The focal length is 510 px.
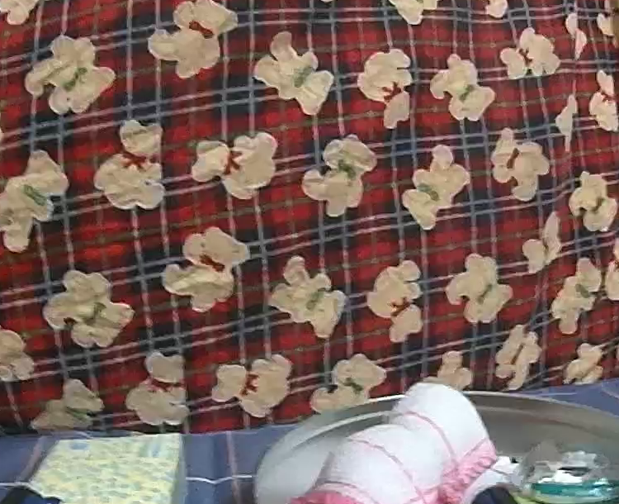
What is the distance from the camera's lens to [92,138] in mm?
388

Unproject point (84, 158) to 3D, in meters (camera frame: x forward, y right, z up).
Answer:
(0.388, -0.183, 0.084)

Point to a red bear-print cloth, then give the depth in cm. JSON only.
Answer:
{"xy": [148, 154], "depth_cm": 40.6}

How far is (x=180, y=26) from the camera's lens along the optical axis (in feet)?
1.308

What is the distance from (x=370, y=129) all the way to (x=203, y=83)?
0.157 m

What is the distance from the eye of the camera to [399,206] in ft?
1.598

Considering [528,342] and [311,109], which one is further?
[528,342]

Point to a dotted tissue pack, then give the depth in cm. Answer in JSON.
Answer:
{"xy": [113, 498], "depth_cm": 22.2}

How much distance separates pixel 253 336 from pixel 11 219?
0.242m

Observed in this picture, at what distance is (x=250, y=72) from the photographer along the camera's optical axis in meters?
0.426

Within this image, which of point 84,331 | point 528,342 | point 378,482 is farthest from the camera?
point 528,342

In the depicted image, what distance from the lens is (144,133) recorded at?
1.319 feet

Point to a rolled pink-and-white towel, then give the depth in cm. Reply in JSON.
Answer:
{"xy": [394, 484], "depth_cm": 16.5}

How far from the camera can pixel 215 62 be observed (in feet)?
1.355

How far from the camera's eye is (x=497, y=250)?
51.0cm

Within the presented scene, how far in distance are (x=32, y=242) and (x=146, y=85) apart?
164 millimetres

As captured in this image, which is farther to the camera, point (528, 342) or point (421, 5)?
point (528, 342)

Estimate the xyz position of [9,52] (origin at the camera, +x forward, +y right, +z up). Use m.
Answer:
(0.361, -0.250, 0.187)

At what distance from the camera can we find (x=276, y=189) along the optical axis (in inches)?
17.38

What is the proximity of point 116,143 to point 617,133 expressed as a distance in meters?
0.581
